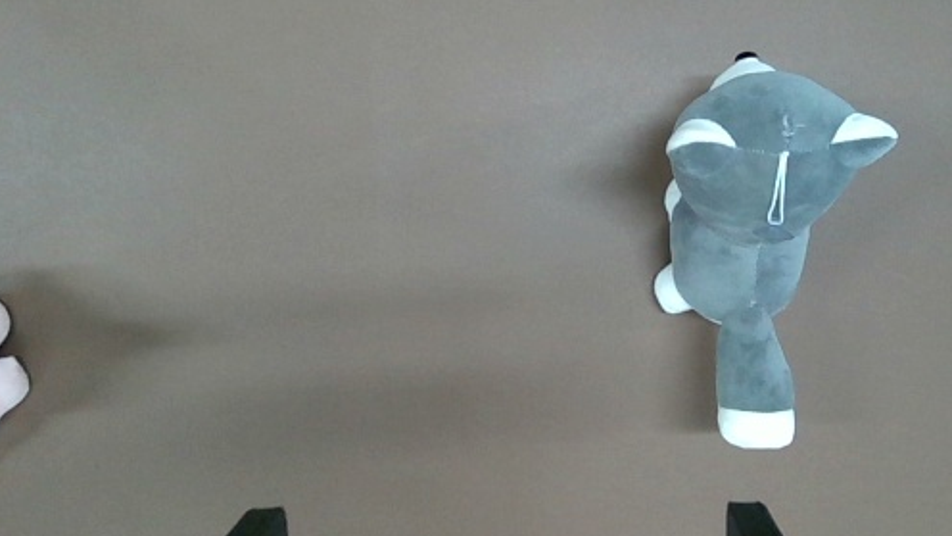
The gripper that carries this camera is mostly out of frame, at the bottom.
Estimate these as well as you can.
Query: How far do I need to slide sideways to line up with the husky plush near x=768, y=146?
Result: right 14.1 cm
Query: Find the gripper-frame vertical offset from the pointing axis to the husky plush near x=768, y=146.
Result: up 8.5 cm
Query: Given the gripper's current pointing direction, how far ahead of the fingertips is the husky plush near x=768, y=146?
Result: 29.4 cm
